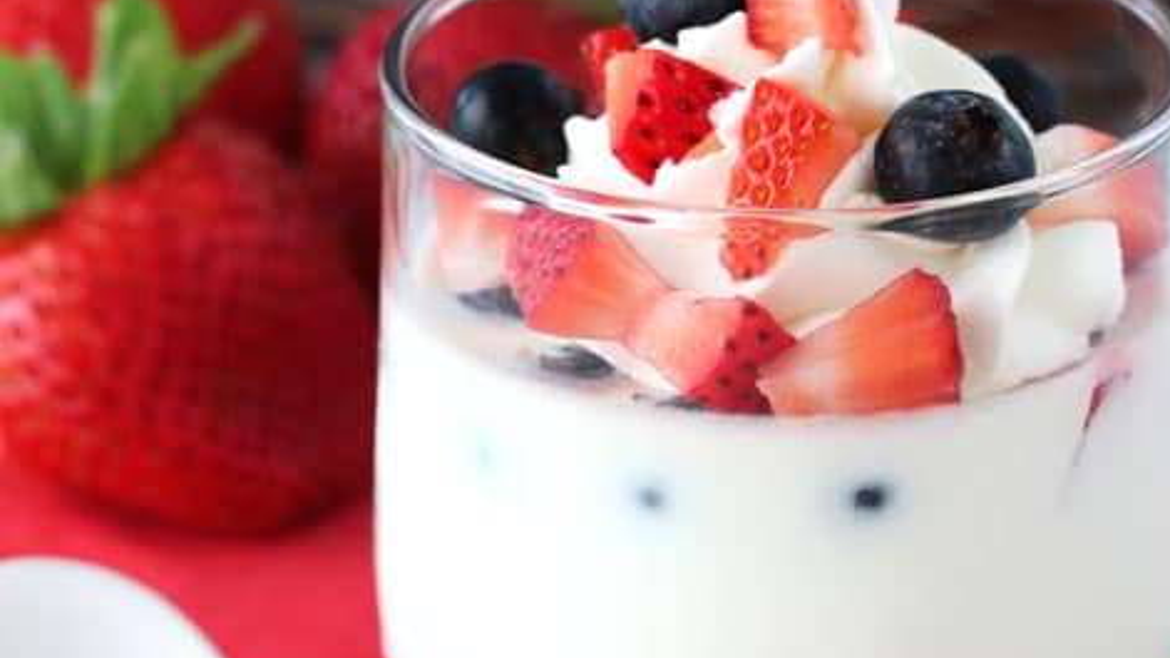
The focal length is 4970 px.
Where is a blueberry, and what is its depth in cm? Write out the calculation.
Position in the image: (952, 160)
Edges: (885, 127), (1029, 202)
Apparent span = √((1029 - 885)² + (202 - 127)²) = 162 px
Real span ≈ 1.4 cm
Distance = focal length · real span / apparent span = 4970 · 1.4 / 162 = 43.0 cm
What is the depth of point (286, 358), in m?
0.531
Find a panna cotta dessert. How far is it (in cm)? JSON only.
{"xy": [825, 450], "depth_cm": 43.4}
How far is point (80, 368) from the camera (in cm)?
52.1
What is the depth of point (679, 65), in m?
0.452
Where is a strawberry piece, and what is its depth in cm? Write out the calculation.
Position in the image: (873, 356)
Edges: (768, 401), (955, 321)
Apparent span = √((955 - 768)² + (401 - 321)²) = 203 px
Real span ≈ 1.8 cm
Distance = focal length · real span / apparent span = 4970 · 1.8 / 203 = 44.1 cm
